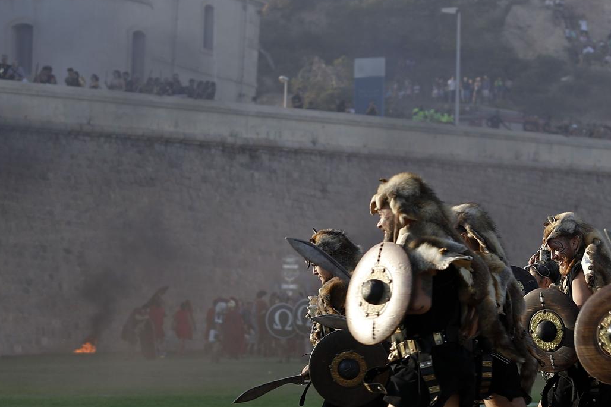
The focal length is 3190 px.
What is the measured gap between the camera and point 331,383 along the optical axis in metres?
18.2

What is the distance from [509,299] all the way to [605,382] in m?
0.66

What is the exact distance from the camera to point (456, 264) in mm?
14764

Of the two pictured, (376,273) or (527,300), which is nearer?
(376,273)

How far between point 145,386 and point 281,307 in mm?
21445

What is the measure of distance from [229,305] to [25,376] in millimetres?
15383

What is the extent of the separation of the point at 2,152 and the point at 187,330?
6.55 metres

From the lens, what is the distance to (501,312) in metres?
16.2

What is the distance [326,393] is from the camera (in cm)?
1836

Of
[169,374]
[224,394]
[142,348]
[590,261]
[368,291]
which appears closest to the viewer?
[368,291]

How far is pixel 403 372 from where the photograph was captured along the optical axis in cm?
1479

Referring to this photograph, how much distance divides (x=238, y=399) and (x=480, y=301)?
195 inches

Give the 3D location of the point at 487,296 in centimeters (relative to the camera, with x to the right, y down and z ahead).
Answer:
(86, 44, 1508)

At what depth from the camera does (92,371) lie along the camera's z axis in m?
62.7

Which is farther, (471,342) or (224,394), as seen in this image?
(224,394)

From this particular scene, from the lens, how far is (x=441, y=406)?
14.7 meters

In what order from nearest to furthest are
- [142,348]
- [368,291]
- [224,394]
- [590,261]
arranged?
[368,291], [590,261], [224,394], [142,348]

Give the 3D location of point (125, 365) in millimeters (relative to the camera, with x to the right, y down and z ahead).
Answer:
(-3747, 3381, 66501)

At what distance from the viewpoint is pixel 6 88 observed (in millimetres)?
79574

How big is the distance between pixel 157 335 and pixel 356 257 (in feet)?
191

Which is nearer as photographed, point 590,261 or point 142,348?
point 590,261

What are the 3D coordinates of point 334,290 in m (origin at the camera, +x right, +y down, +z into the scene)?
(0.17, 0.50, 18.37)

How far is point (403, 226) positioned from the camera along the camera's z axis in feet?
49.5
